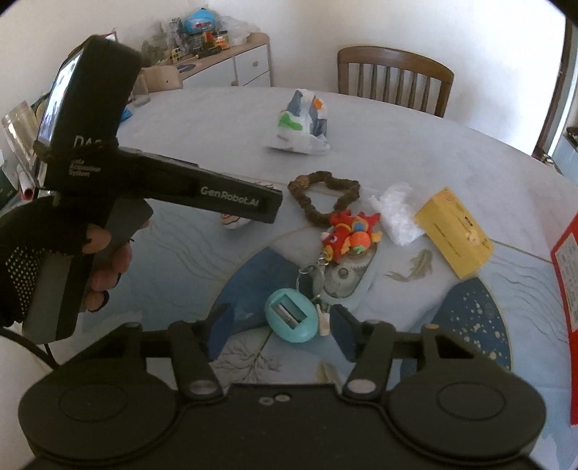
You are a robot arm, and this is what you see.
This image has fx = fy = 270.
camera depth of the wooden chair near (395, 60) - 0.758 metres
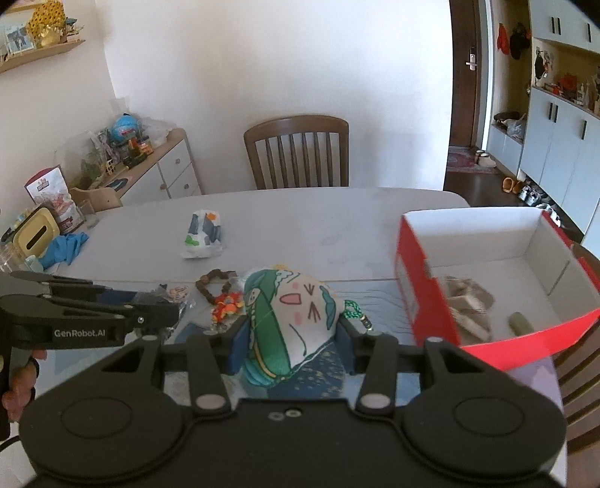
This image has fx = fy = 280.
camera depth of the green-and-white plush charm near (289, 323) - 0.131 metres
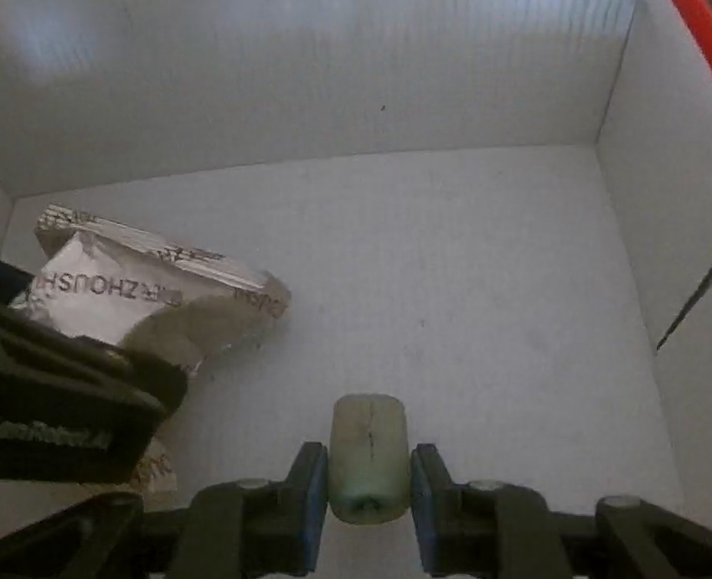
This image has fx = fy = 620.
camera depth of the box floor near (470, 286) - 0.228 metres
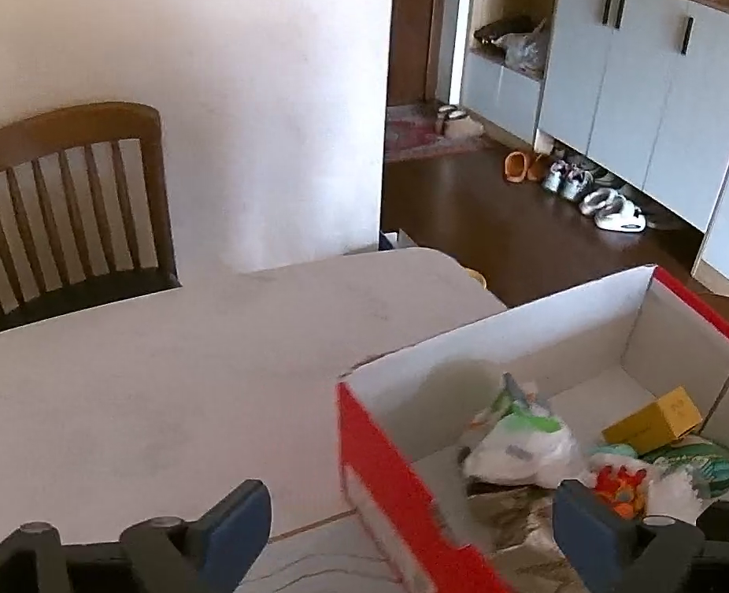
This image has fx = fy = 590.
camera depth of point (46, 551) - 0.079 metres
